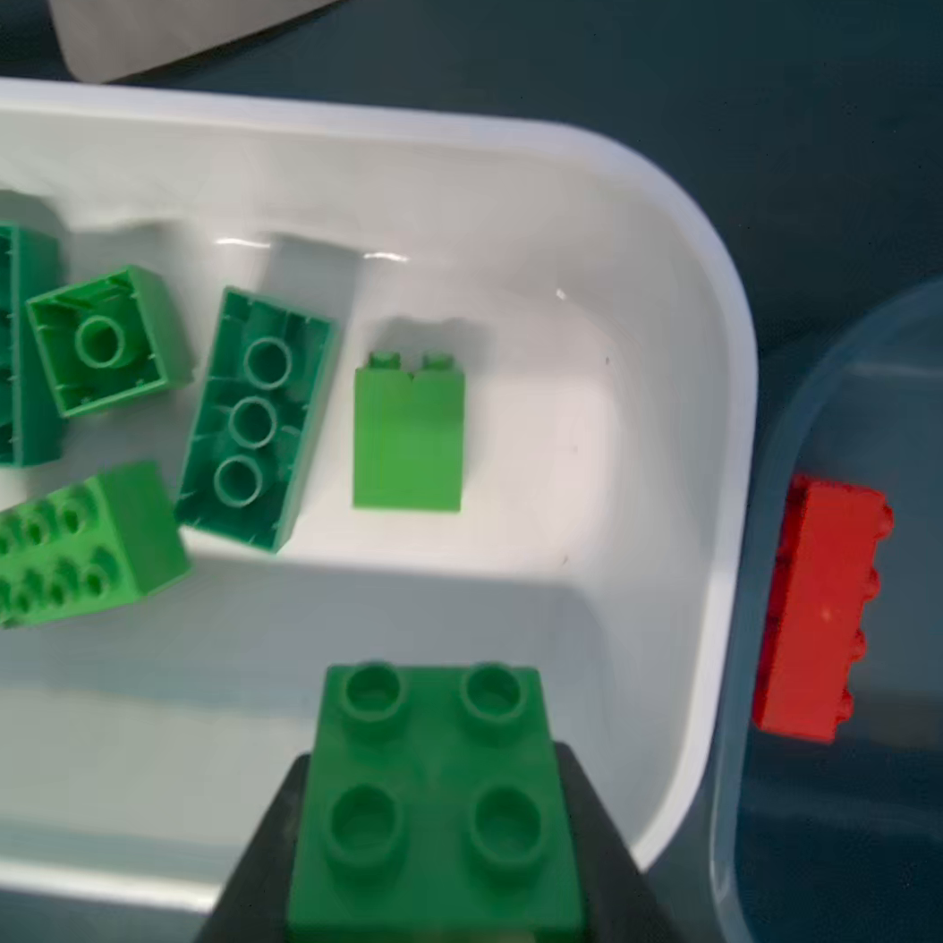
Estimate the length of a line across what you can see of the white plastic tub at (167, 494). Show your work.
Actual span ≈ 16.4 cm
Endpoints: (135, 900), (199, 96)
Span in the image = √((199 - 135)² + (900 - 96)²) = 807 px
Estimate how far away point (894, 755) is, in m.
0.19
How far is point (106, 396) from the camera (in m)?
0.18
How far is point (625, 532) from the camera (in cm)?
17.4
